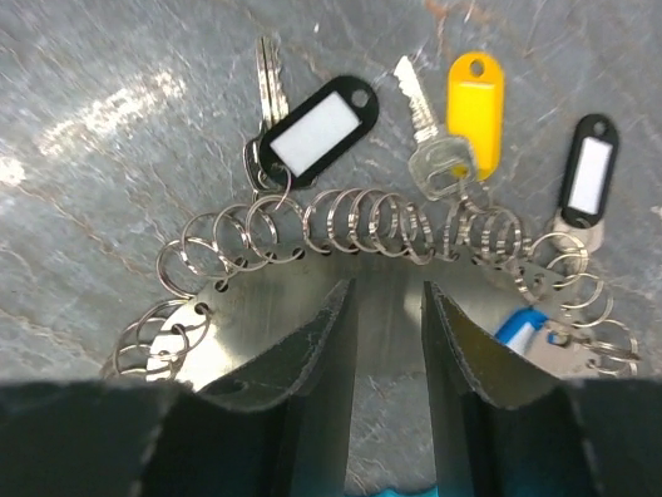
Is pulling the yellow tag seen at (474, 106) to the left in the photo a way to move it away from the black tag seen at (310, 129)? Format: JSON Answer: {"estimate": "no"}
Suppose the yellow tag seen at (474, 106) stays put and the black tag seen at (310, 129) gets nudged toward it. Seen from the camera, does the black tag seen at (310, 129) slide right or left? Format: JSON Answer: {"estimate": "right"}
